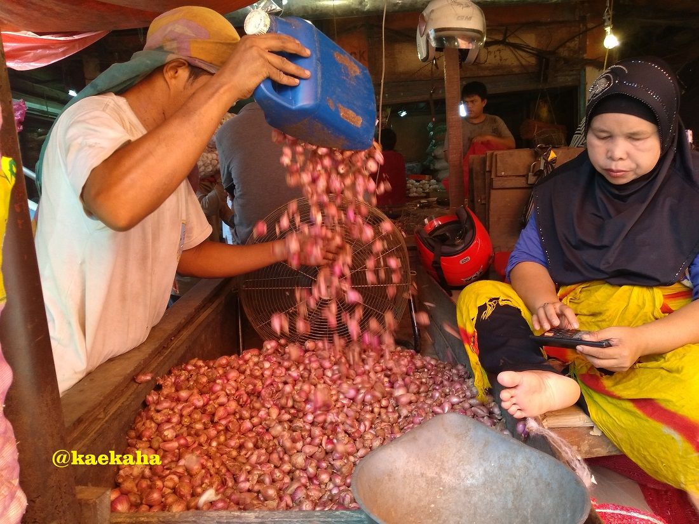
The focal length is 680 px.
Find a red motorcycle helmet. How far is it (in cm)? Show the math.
Position in the image: (454, 248)
Edges: (431, 221), (479, 276)
Apparent size = sqrt((479 - 431)**2 + (276 - 221)**2) = 73 px
Physical size ~ 25.1 cm
Distance = focal length * physical size / apparent size = 680 * 25.1 / 73 = 233.8 cm
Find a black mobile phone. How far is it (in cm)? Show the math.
Position in the image: (566, 339)
Edges: (529, 335), (610, 342)
Apparent size = sqrt((610 - 529)**2 + (342 - 335)**2) = 81 px
Physical size ~ 15.5 cm
Distance = focal length * physical size / apparent size = 680 * 15.5 / 81 = 130.1 cm
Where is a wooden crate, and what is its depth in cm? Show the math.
Position in the image: (511, 190)
Edges: (494, 248), (531, 148)
Apparent size = sqrt((531 - 494)**2 + (248 - 148)**2) = 107 px
Physical size ~ 40.0 cm
Distance = focal length * physical size / apparent size = 680 * 40.0 / 107 = 254.2 cm
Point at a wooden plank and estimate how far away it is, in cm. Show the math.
Position in the image: (156, 356)
Edges: (71, 468), (230, 281)
Apparent size = sqrt((230 - 71)**2 + (468 - 281)**2) = 245 px
Physical size ~ 51.4 cm
Distance = focal length * physical size / apparent size = 680 * 51.4 / 245 = 142.7 cm
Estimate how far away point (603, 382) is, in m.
1.44
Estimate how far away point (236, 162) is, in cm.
225.5
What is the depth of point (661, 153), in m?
1.45
